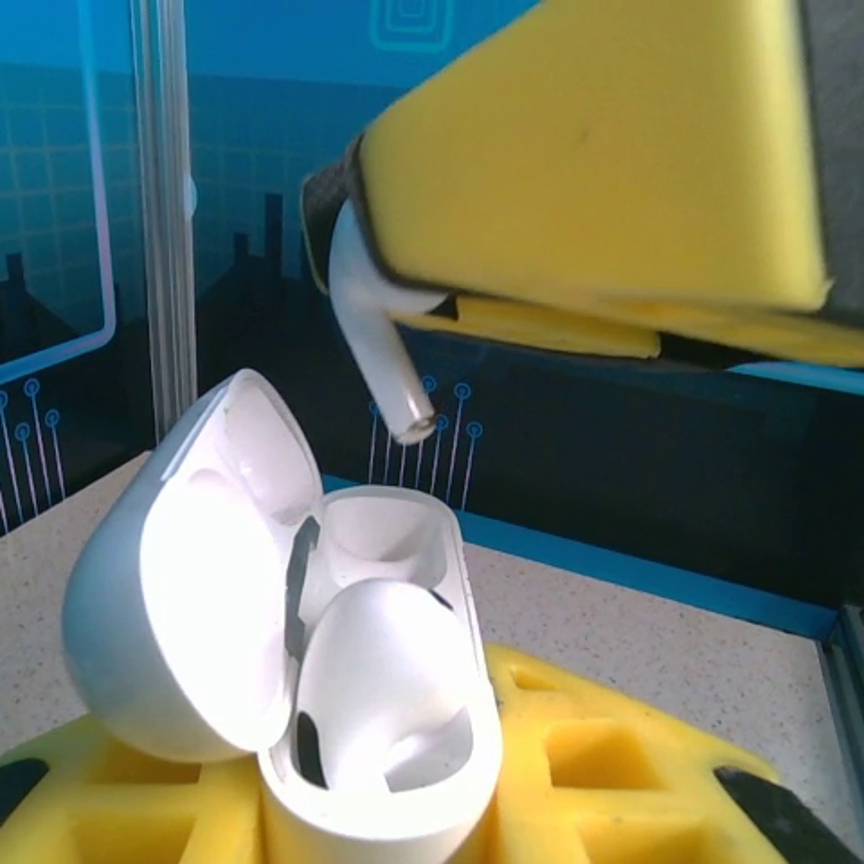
Q: From the camera's angle, does the lid head right if it's pushed away from the white earbud at 389,674?
A: no
Q: A vertical partition drawn in the image halfway between the white earbud at 389,674 and the lid splits the picture in two. Which part holds the lid: right or left?
A: left
